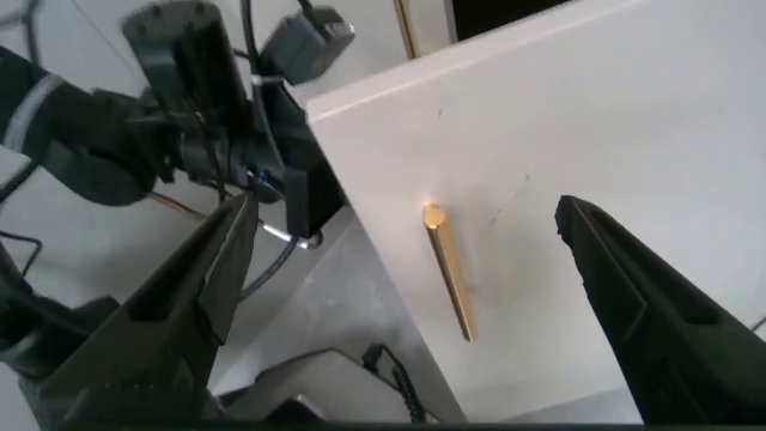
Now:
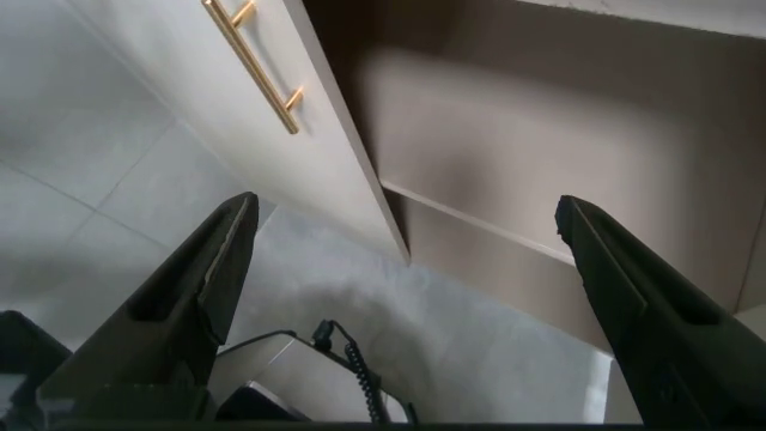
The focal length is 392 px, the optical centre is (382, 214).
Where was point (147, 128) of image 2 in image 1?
hidden
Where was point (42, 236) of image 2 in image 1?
[183, 194]
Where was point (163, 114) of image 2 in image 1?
hidden
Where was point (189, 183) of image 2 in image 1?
hidden
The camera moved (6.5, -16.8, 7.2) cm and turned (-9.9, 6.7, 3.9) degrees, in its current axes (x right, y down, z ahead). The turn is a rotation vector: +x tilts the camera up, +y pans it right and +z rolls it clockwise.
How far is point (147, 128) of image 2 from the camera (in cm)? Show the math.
Same point in image 1: hidden, so can't triangulate
Estimated depth ~ 64.5 cm
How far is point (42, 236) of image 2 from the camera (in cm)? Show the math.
Same point in image 1: (183, 194)
Lens distortion: small
Without the rotation = (183, 194) rotated by (9.9, -6.7, -3.9) degrees = (113, 138)
Parallax in y = 138 - 236 = -98 px
Pixels from centre = 138 - 214 = -76 px
Depth = (focal length * move down - pixels from centre * move ahead) / parallax = (392 * (-16.8) - (-76) * 7.2) / (-98) = (-6585.6 - (-547.2)) / (-98) = -6038.4 / (-98) = 61.6 cm
